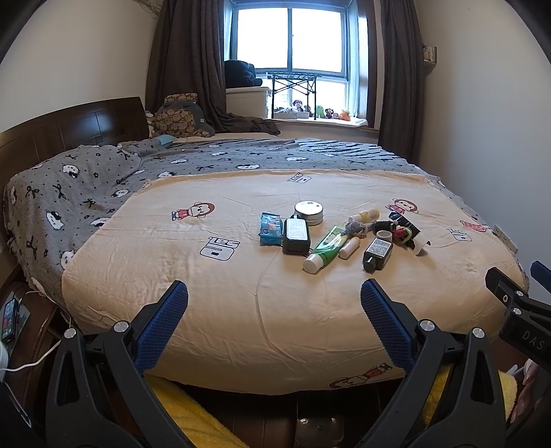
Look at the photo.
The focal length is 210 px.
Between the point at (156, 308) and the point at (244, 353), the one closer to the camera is the point at (156, 308).
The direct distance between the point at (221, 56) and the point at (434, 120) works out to 1.98 metres.
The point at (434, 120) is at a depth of 1.37 metres.
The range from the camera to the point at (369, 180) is 0.72 metres.
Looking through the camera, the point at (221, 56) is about 1.36 metres away.
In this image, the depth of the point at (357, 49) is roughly 1.56 metres.
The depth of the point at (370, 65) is 1.42 metres.
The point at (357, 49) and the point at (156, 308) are 2.54 metres apart.
